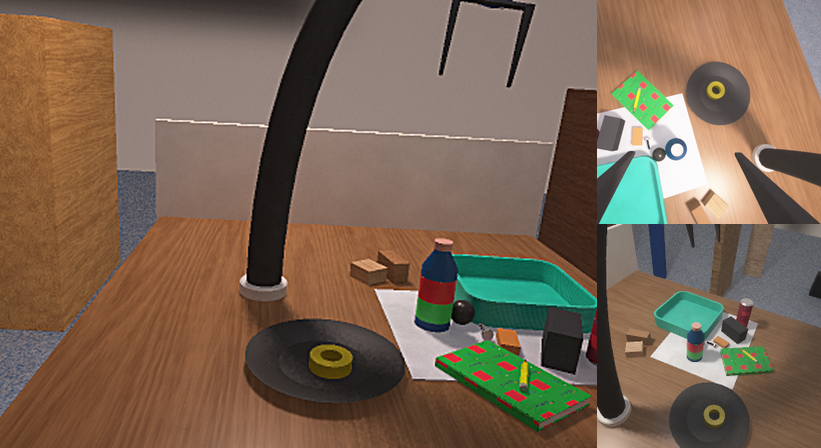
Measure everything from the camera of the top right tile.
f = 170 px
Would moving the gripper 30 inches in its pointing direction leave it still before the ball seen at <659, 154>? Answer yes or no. no
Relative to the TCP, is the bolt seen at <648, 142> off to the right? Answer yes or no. no
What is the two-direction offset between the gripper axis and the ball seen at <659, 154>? 3.1 inches left, 6.4 inches down
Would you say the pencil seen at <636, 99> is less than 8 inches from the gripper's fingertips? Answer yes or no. no
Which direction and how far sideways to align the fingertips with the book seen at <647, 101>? 5.0 inches left
